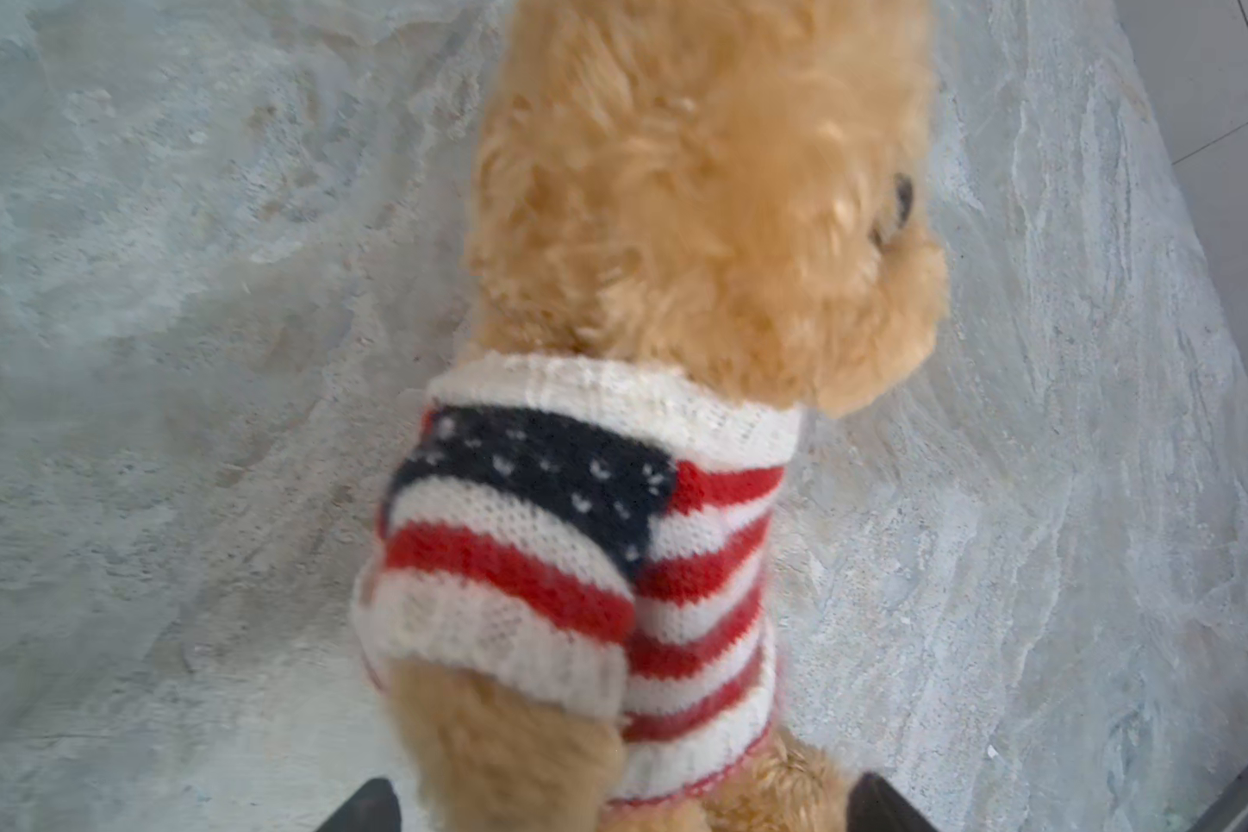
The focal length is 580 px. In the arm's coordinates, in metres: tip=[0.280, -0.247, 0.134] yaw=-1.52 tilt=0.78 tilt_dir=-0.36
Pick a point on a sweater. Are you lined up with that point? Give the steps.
Sweater: pixel (566, 568)
Where the gripper would land if lowered vertically: (602, 799)
Gap right in the image: about -0.008 m
Gap up in the image: about 0.036 m
Image right, in the arm's axes = (cos(yaw), sin(yaw)) = (cos(-1.52), sin(-1.52)) = (0.051, -0.999)
Image up, in the arm's axes = (-sin(yaw), cos(yaw)) = (0.999, 0.051)
Move = gap right * image right + gap up * image up = -0.008 * (0.051, -0.999) + 0.036 * (0.999, 0.051) = (0.036, 0.010) m
Target = tip + move = (0.280, -0.247) + (0.036, 0.010) = (0.316, -0.237) m
Distance to move = sqrt(0.036^2 + 0.010^2) = 0.037 m
Lined up (within 0.02 m)? 0.037 >= 0.02, so no
